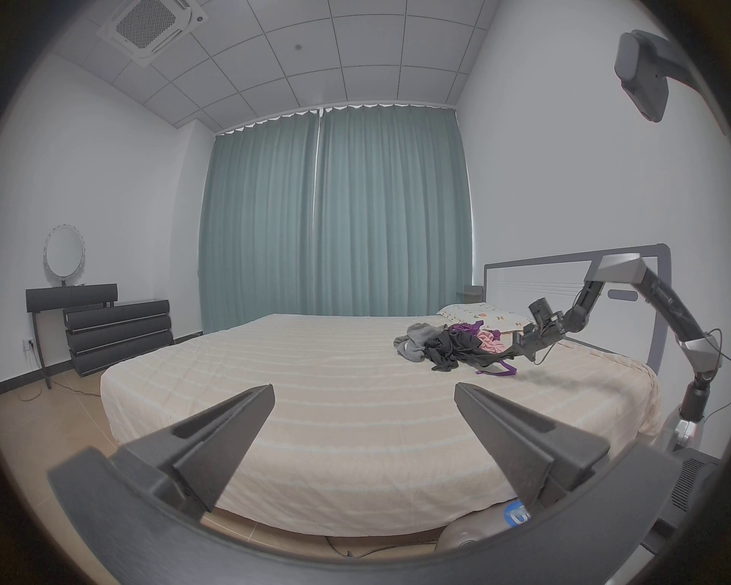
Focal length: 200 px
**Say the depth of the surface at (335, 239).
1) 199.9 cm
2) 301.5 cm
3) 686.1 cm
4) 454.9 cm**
1

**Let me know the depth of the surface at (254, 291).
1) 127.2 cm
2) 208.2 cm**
2

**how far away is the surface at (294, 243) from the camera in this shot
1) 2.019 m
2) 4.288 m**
1

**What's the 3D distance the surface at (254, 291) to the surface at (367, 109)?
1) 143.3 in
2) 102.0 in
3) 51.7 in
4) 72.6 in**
2

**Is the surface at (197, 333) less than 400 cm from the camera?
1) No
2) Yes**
2

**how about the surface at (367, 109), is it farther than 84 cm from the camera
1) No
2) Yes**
2

